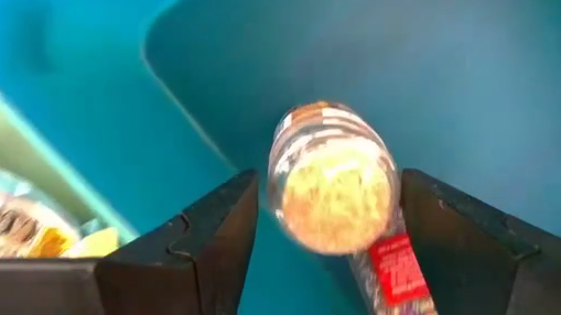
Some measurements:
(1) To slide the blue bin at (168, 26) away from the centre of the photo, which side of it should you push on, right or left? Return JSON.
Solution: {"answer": "right"}
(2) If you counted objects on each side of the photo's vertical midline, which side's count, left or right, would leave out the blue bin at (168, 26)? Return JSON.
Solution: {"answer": "right"}
